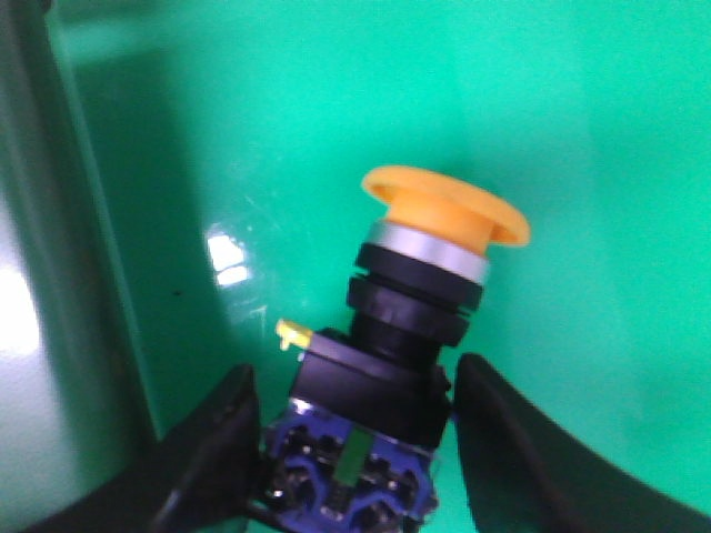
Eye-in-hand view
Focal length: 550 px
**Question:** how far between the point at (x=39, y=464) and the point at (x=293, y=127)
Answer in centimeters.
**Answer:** Around 10.8 cm

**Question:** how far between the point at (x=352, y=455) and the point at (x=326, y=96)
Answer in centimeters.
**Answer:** Around 10.7 cm

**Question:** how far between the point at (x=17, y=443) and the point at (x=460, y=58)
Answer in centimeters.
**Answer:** Around 15.0 cm

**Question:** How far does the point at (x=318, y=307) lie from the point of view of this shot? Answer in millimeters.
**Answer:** Around 167 mm

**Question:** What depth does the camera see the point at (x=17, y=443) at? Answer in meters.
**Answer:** Around 0.096 m

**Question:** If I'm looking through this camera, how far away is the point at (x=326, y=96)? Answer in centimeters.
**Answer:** Around 16.5 cm

